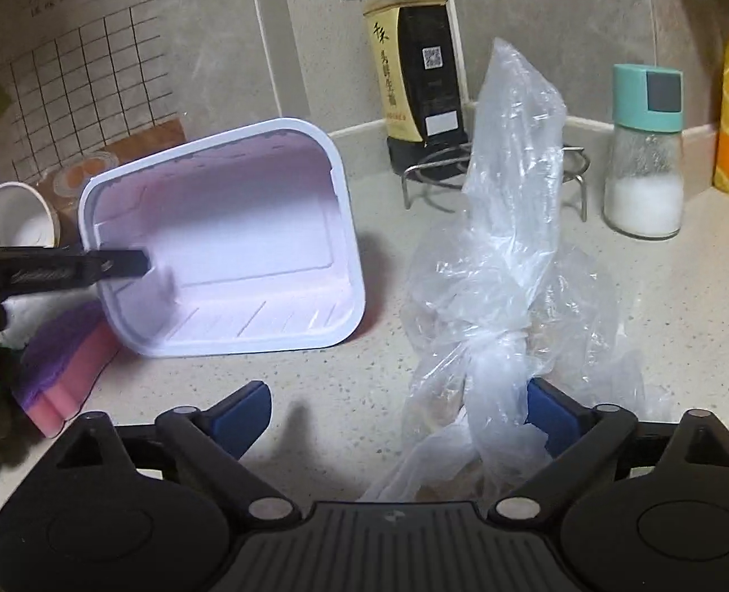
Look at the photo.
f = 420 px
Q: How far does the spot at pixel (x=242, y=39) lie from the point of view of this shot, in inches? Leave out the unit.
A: 19.8
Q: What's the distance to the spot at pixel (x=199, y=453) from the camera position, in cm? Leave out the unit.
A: 7.1
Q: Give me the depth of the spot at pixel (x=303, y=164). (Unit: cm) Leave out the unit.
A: 21.0
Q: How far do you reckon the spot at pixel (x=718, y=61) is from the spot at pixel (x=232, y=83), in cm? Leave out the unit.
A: 59.1
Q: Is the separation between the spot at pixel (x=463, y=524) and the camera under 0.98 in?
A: Nope.
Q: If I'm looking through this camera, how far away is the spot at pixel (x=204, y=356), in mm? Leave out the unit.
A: 229
